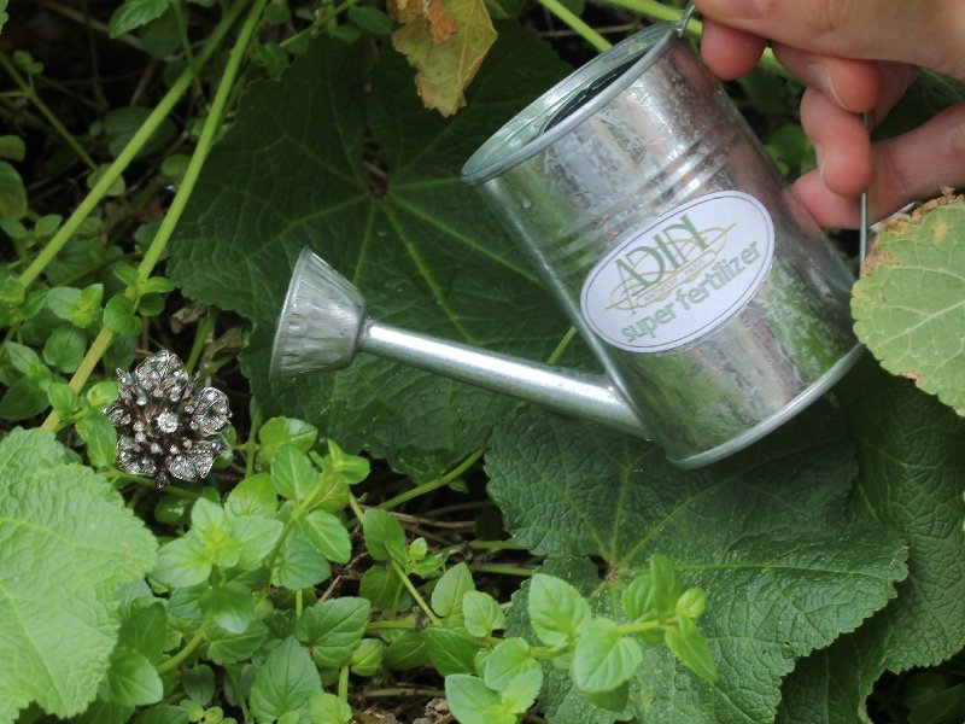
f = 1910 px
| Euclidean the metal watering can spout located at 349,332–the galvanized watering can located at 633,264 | 7.3cm |
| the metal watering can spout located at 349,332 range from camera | 44.0cm |
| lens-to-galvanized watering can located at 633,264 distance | 40.4cm |
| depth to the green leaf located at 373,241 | 52.2cm |
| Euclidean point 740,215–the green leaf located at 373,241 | 14.3cm |
